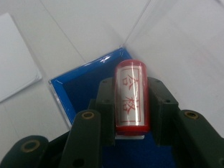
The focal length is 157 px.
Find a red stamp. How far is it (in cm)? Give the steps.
Location: (131, 96)
Opposite edges: (130, 59), (132, 135)
Apparent size = √((132 − 130)² + (135 − 59)²) = 76 px
Real size ≈ 4.4 cm
Distance = focal length × real size / apparent size = 157 × 4.4 / 76 = 9.1 cm
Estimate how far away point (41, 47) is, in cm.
18.1
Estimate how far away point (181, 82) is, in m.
0.17
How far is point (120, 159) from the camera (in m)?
0.12
